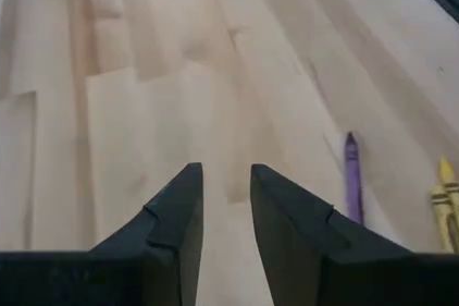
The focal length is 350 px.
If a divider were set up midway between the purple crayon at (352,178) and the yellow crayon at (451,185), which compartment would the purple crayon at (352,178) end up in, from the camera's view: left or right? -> Left.
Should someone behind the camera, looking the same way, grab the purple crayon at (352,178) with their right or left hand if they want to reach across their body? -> Left.
